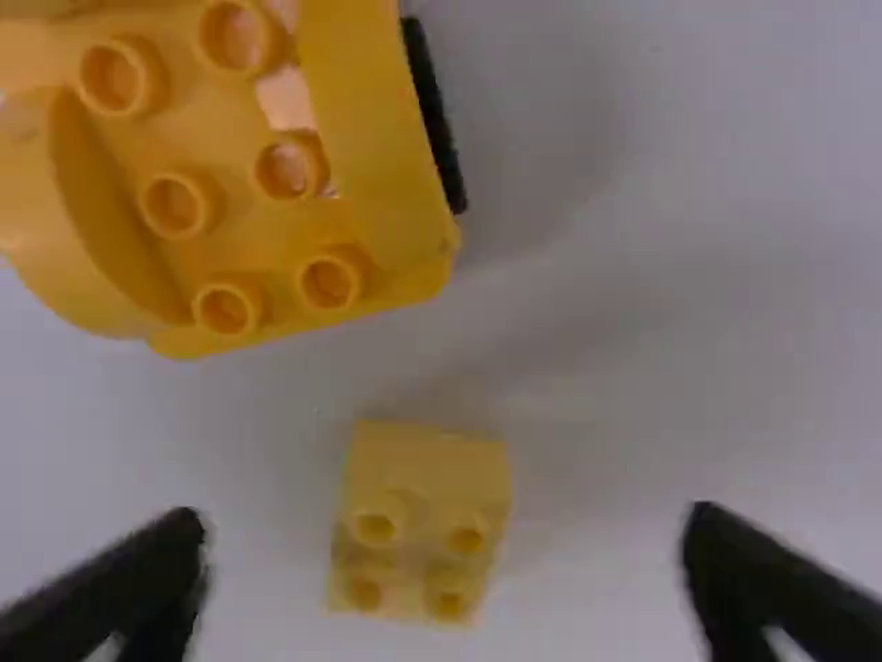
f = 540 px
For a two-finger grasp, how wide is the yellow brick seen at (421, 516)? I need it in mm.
Looks like 31 mm.
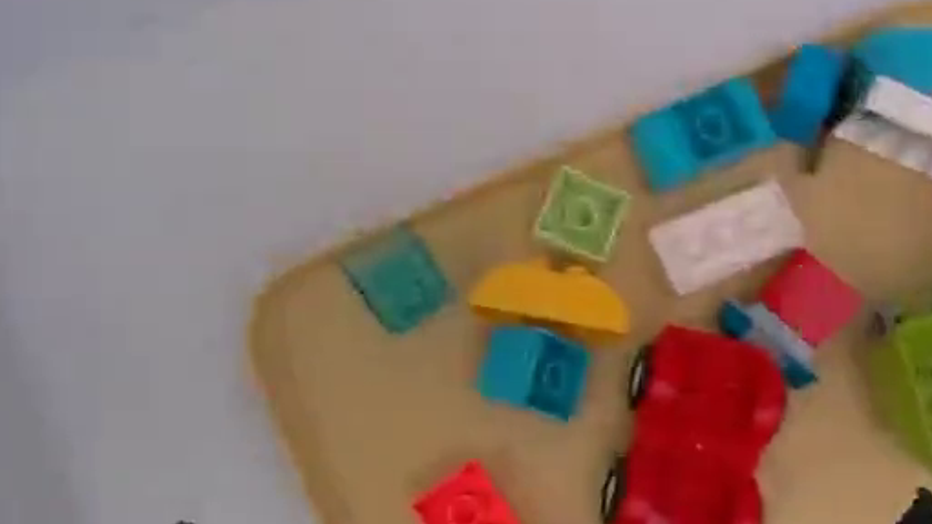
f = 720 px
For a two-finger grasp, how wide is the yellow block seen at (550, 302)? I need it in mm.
Looks like 23 mm.
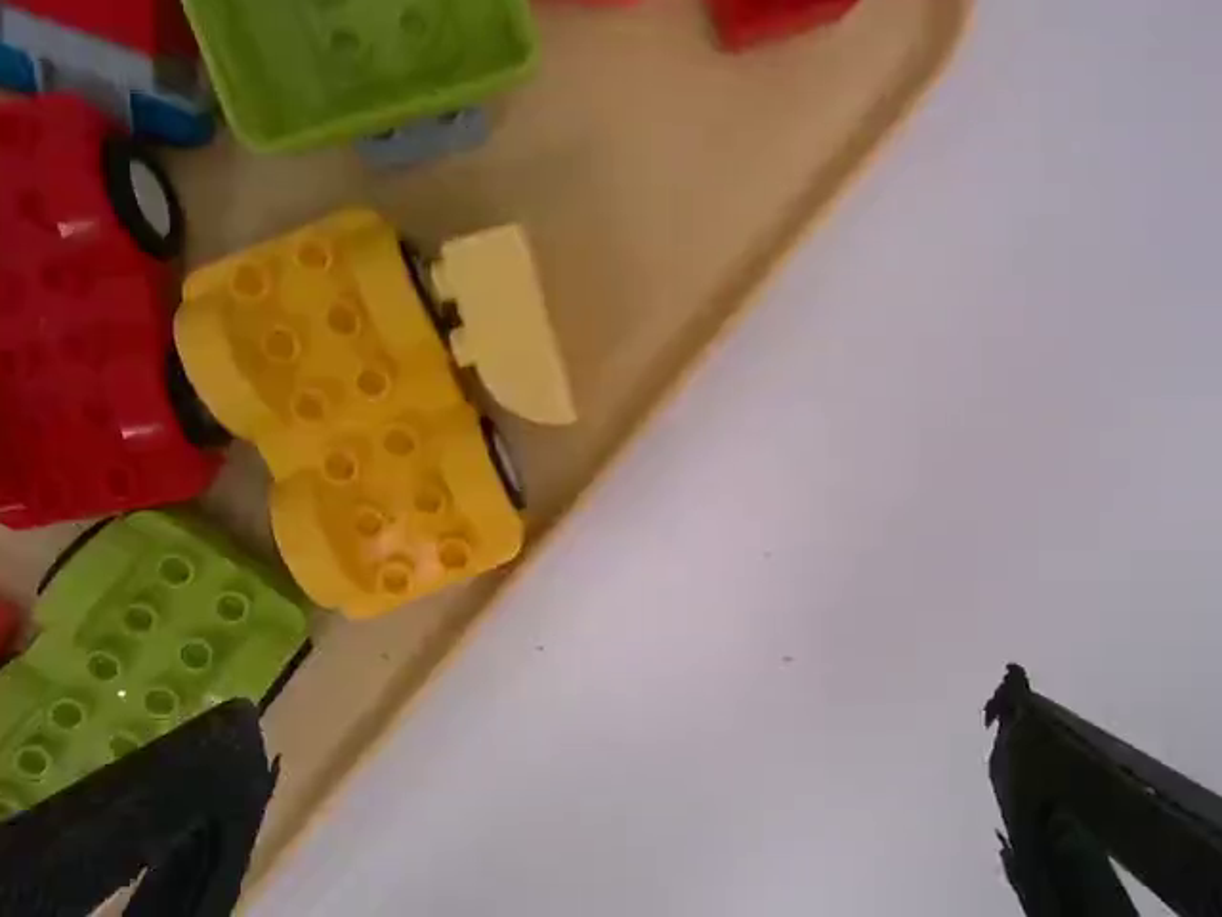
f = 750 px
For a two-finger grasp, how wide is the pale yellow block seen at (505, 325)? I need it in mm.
Looks like 24 mm.
